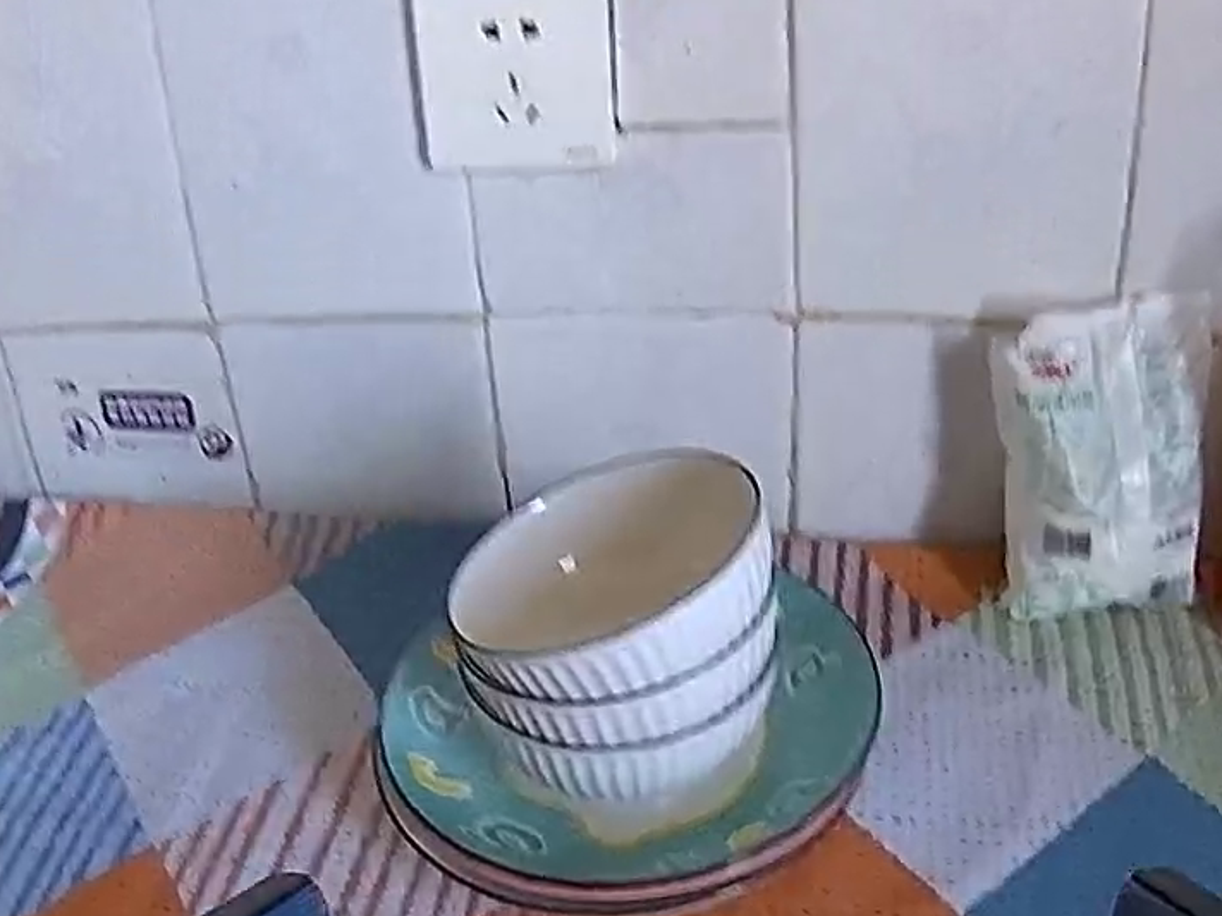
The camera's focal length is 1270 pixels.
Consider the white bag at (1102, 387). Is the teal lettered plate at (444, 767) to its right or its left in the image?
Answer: left
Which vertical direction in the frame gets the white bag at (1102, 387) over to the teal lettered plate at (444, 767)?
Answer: down
